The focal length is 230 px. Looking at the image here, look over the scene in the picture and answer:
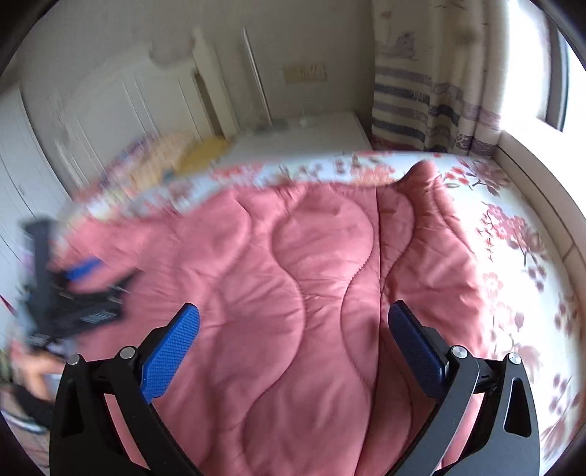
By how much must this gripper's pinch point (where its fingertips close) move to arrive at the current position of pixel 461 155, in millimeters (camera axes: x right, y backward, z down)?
(276, -152, -181)

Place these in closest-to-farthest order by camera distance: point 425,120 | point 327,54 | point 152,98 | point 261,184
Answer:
point 261,184 → point 425,120 → point 327,54 → point 152,98

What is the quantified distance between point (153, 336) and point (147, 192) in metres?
0.435

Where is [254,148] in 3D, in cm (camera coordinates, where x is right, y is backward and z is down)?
(-14.2, -74.4, -33.2)

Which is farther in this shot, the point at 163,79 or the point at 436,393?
the point at 163,79

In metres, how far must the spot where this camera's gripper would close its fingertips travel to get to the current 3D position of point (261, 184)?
0.220

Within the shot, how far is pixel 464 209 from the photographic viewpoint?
0.687ft

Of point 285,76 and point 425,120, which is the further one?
point 285,76

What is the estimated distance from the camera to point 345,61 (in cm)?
67.5

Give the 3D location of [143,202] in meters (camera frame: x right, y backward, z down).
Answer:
(-0.301, -0.371, -0.078)

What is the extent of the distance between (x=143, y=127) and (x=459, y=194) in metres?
1.314

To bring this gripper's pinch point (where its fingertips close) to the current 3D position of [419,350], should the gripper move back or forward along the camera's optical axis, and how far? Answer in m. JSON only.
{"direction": "back", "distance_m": 0.058}

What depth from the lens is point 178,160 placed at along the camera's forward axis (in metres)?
0.817

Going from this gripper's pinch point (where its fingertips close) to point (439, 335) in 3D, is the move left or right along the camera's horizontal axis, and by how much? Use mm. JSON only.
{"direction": "right", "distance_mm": 56}

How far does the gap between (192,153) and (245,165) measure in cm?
66.9

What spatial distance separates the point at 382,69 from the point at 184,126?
0.890 m

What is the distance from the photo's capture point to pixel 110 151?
96.5 centimetres

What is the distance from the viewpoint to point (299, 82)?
2.526ft

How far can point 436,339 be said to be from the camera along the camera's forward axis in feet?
0.226

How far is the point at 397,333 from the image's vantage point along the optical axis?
0.300 feet

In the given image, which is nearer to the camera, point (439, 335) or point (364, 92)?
point (439, 335)

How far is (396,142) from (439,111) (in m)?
0.216

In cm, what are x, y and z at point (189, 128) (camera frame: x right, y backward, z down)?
(-50.9, -90.3, -54.6)

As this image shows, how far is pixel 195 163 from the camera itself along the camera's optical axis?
31.29 inches

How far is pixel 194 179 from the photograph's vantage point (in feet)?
1.214

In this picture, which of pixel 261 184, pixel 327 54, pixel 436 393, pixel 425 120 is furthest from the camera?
pixel 327 54

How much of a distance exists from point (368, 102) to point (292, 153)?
47.9 centimetres
